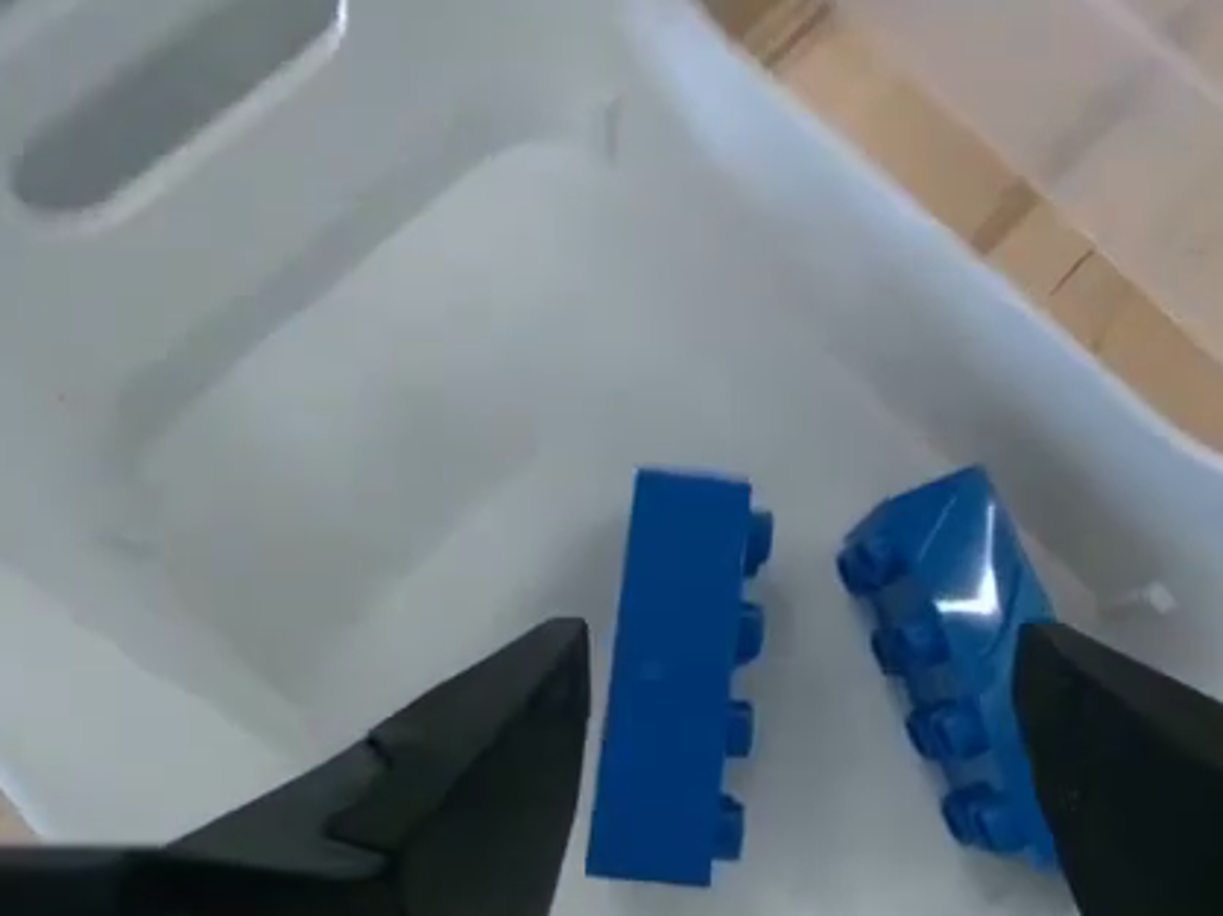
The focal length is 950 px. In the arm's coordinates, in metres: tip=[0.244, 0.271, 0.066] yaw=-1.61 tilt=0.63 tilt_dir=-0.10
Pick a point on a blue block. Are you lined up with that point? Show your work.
Blue block: pixel (689, 624)
Where the gripper would land if lowered vertically: (769, 712)
Offset right in the picture: about -0.015 m
Offset up in the picture: about 0.011 m
Picture right, in the arm's axes = (cos(yaw), sin(yaw)) = (cos(-1.61), sin(-1.61)) = (-0.039, -0.999)
Picture up, in the arm's axes = (-sin(yaw), cos(yaw)) = (0.999, -0.039)
Move = offset right * picture right + offset up * picture up = -0.015 * (-0.039, -0.999) + 0.011 * (0.999, -0.039) = (0.012, 0.015) m
Target = tip + move = (0.244, 0.271) + (0.012, 0.015) = (0.256, 0.286) m
Length of the move = sqrt(0.012^2 + 0.015^2) = 0.019 m
Lined up (within 0.02 m)? 0.019 < 0.02, so yes
